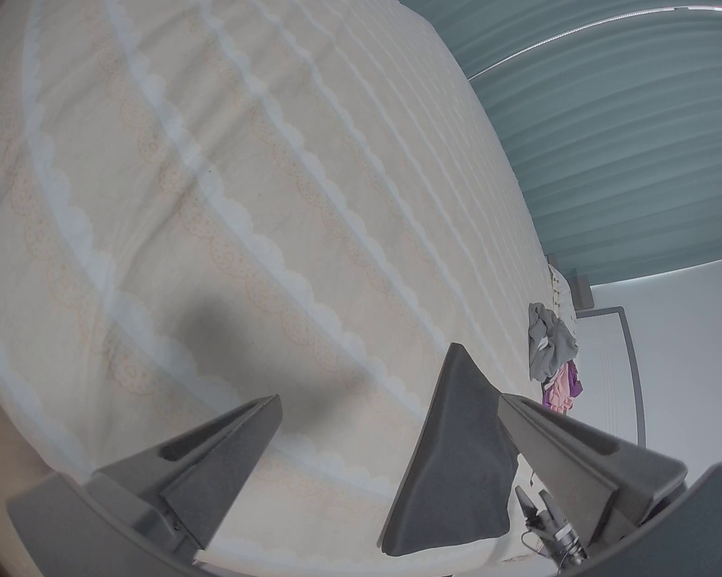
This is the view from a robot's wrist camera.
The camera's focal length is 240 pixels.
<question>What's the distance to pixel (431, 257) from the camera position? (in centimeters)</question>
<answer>26.2</answer>
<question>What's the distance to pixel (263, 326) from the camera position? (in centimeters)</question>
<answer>13.4</answer>
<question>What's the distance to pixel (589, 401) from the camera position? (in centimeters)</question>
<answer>85.4</answer>
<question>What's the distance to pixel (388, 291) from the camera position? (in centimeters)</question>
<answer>20.7</answer>
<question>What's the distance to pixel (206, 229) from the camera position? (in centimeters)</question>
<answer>12.0</answer>
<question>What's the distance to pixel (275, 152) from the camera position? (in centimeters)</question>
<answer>15.3</answer>
